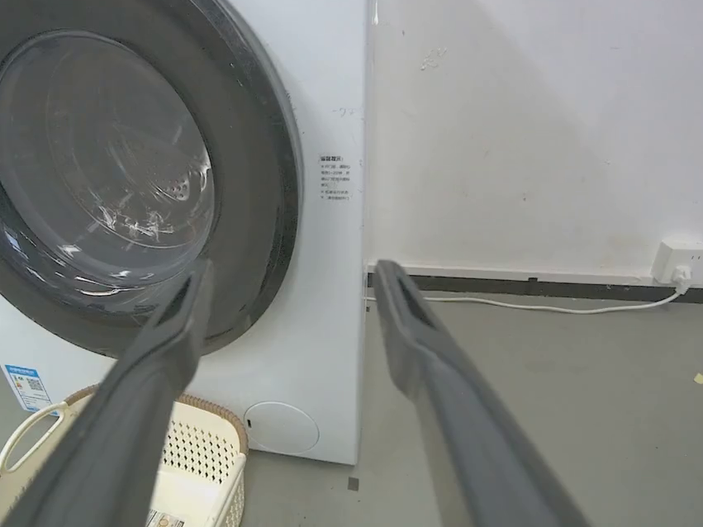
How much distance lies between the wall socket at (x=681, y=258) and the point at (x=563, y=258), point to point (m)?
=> 0.229
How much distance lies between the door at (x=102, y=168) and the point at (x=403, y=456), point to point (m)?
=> 0.623
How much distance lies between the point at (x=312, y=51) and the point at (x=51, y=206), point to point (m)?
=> 0.403
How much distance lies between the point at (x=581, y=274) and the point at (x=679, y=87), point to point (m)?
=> 0.423
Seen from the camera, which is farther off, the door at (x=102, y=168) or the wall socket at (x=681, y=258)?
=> wall socket
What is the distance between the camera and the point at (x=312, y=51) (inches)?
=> 14.1
